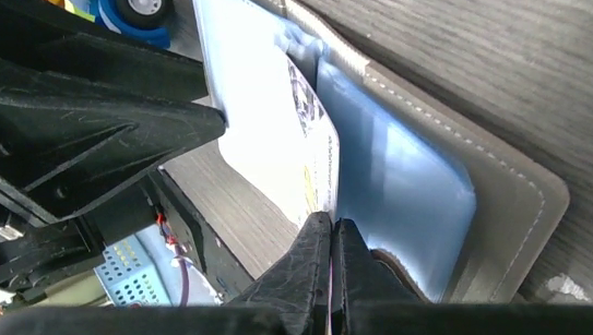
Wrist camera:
### I'd like the distance from the camera to the spot at pixel 420,255. Round it. Say it as you would aloud.
twelve centimetres

### What depth does the camera see the spot at pixel 332,260 at? Round it. Say it as you would aloud.
eleven centimetres

### How far does the camera sit from the spot at pixel 110,49? Round it. Say it as you would aloud.
twenty centimetres

